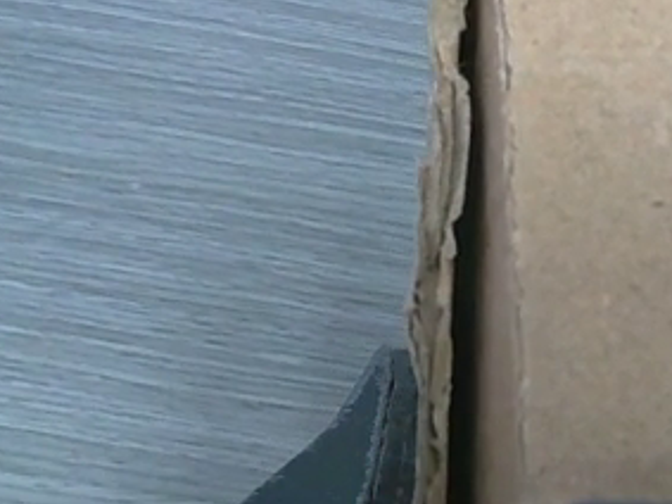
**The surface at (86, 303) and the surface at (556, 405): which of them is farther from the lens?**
The surface at (86, 303).

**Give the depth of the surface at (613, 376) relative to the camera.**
Approximately 2.6in.

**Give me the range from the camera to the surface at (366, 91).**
Approximately 11.0in.

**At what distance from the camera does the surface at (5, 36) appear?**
Approximately 11.4in.

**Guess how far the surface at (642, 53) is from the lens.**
Approximately 3.3in.

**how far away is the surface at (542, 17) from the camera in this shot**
Approximately 3.5in.

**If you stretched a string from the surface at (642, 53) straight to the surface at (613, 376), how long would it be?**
Approximately 1.4in.

